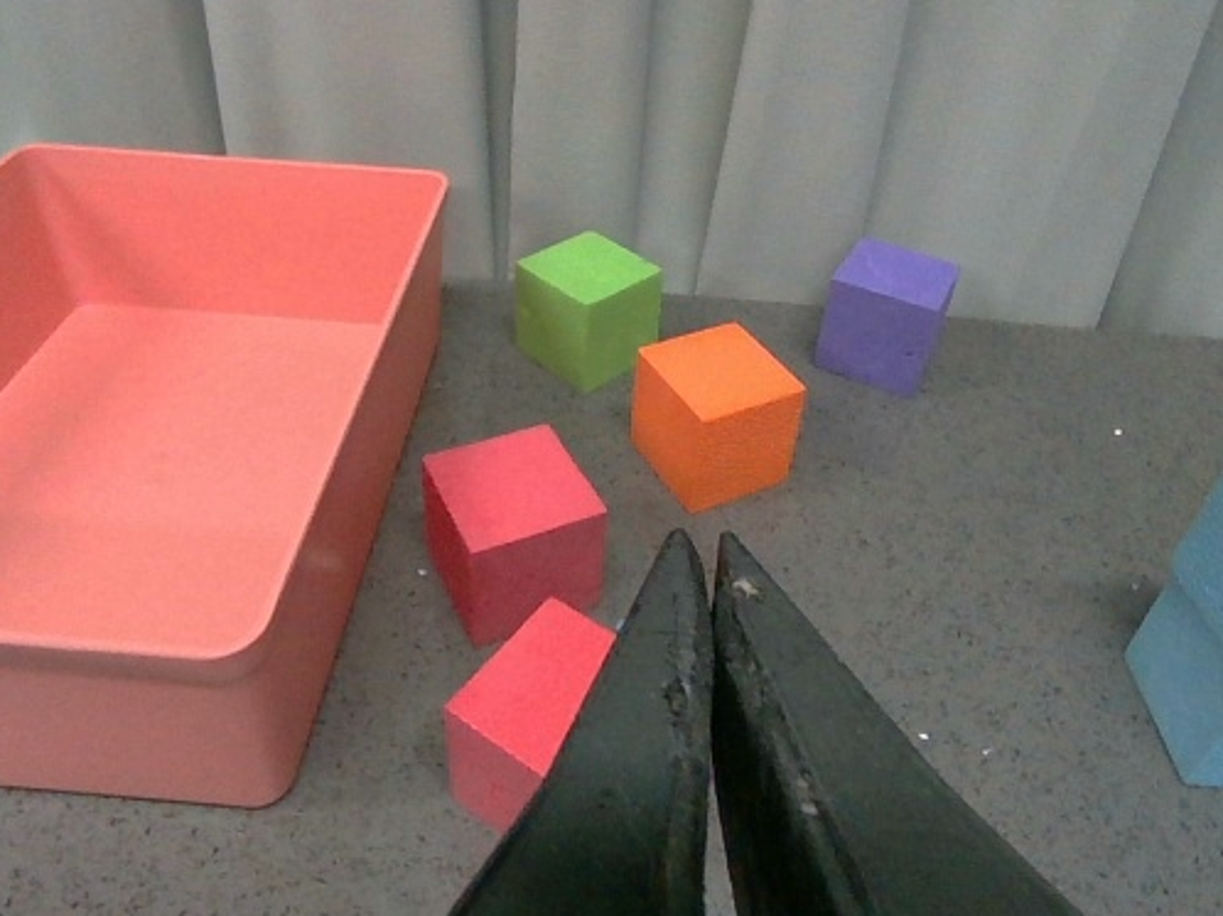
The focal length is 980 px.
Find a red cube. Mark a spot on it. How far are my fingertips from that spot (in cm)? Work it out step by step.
Where the fingertips would meet: pixel (683, 596), depth ≈ 10.2 cm
Red cube: pixel (531, 706), depth ≈ 32.2 cm
Forward = object depth − fingertip depth = 32.2 − 10.2 = 22.0 cm
Right of the fingertips ≈ -3.1 cm
Down from the fingertips ≈ 8.2 cm
Straight-line distance = √(forward² + right² + down²) = √(22.0² + (-3.1)² + 8.2²) = 23.7 cm
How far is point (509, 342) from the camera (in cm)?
59.6
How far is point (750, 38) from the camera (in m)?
0.548
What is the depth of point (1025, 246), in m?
0.612
